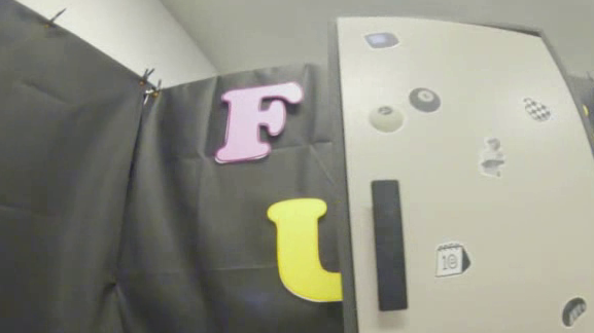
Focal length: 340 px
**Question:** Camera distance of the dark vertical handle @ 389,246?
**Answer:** 14.9in.

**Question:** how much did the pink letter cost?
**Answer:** Can't tell from a photo.

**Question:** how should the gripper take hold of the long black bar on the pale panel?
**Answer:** Close across its narrow width.

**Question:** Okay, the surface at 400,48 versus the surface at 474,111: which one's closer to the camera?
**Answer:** The surface at 474,111.

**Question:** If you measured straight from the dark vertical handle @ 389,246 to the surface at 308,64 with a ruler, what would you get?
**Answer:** 45.2in.

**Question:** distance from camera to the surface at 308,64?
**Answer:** 53.1in.

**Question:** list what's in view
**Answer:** A pink letter F, a partly hidden yellow letter, dark sheeting, and a pale panel with a black bar and several small stickers or magnets.

